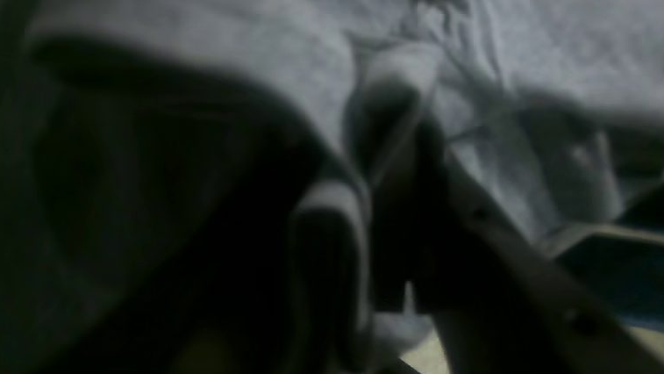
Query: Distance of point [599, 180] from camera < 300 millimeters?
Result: Yes.
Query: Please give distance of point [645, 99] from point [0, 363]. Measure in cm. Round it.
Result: Roughly 26 centimeters.
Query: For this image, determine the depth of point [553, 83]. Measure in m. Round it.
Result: Maybe 0.19 meters.
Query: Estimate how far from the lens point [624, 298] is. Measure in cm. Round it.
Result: It's about 104 centimeters away.
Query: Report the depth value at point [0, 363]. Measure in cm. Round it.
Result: It's 14 centimeters away.
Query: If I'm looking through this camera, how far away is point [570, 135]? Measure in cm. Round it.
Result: 20 centimeters.
